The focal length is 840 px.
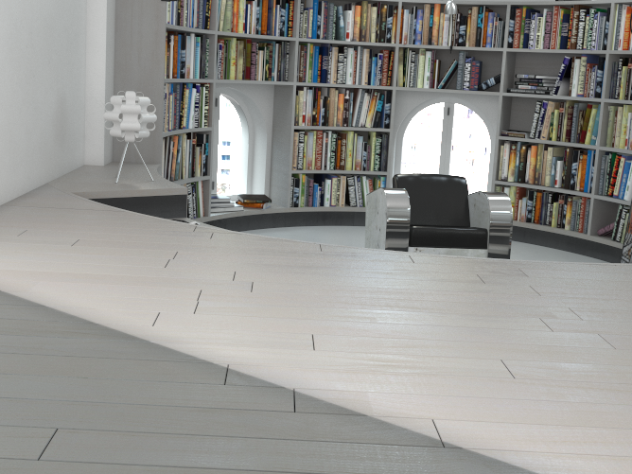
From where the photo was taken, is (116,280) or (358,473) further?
(116,280)

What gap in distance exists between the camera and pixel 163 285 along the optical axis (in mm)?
2657

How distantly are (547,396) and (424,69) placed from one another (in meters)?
6.15

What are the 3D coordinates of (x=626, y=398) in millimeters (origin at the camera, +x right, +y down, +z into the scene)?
(700, 363, 1952)

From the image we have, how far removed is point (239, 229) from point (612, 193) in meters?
3.03

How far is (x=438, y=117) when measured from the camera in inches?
1262

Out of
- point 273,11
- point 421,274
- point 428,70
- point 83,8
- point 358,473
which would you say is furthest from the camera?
point 428,70

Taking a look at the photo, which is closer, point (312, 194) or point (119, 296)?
point (119, 296)

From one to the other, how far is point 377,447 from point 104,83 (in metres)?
4.31

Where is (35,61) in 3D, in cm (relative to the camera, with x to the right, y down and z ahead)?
(-146, -91, 426)

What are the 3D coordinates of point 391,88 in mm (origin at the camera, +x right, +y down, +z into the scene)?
(673, -1331, 7490)

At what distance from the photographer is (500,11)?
7.49 meters

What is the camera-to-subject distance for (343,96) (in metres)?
7.47

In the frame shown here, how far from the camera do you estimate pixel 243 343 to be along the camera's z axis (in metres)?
2.15

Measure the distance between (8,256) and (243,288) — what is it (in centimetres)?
88

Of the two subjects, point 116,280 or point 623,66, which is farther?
point 623,66

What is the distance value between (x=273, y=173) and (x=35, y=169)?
11.2 ft

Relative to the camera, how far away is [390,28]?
24.3 ft

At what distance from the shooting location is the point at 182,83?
621 centimetres

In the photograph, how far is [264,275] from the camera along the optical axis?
2857 mm

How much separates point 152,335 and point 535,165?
223 inches

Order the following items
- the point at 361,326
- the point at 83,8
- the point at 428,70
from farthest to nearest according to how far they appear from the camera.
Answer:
1. the point at 428,70
2. the point at 83,8
3. the point at 361,326

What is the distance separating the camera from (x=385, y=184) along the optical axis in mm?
7693
